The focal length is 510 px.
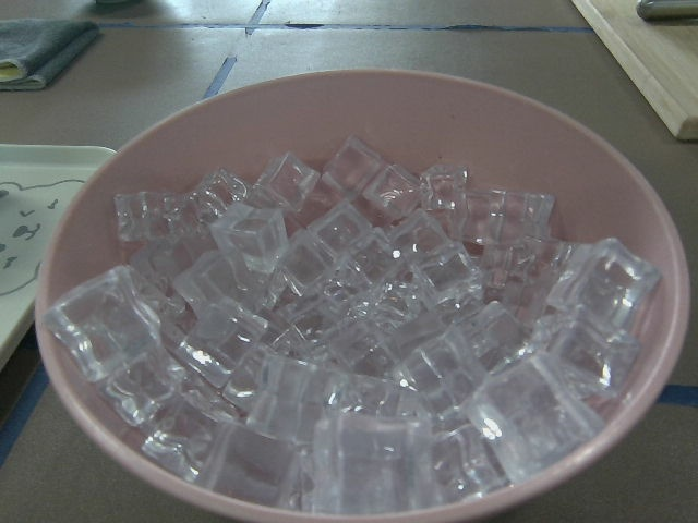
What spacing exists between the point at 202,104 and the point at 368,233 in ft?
0.301

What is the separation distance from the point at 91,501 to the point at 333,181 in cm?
17.1

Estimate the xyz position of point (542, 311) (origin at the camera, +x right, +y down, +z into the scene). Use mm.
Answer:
(70, 17, 185)

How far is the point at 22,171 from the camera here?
358mm

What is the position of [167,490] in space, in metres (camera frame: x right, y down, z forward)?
(-0.040, 0.049, 0.111)

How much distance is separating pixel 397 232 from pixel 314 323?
0.056 metres

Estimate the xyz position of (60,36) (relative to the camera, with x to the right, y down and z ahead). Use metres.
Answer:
(-0.276, -0.218, 0.483)

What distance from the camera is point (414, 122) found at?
9.51 inches

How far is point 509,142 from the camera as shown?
0.223 metres

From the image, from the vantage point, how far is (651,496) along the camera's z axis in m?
0.193

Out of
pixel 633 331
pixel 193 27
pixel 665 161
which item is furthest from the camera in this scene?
pixel 193 27

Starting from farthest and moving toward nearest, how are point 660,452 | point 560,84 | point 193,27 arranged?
point 193,27 → point 560,84 → point 660,452

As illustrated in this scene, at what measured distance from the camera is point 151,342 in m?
0.148

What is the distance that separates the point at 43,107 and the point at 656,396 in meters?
0.477

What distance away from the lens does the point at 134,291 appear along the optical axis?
156mm

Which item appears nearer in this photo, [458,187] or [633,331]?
[633,331]

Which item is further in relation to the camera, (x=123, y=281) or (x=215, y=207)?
(x=215, y=207)

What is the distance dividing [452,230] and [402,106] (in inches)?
2.52

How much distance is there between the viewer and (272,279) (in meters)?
0.212

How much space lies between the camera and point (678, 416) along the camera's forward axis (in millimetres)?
215

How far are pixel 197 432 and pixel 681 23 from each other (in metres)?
0.530

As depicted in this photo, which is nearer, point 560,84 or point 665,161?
point 665,161

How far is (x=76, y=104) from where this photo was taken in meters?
0.425
